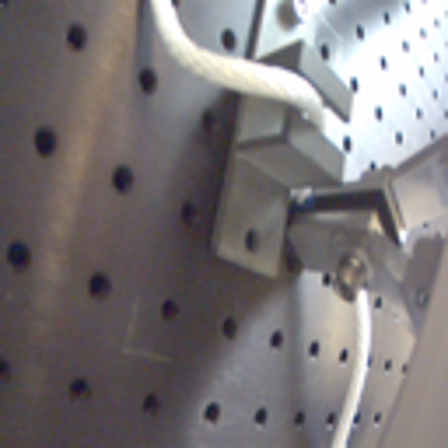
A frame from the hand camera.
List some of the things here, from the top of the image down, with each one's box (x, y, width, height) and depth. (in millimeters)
1. white rope: [150, 0, 172, 130]; 94 mm
2. gray metal bracket: [214, 42, 140, 234]; 115 mm

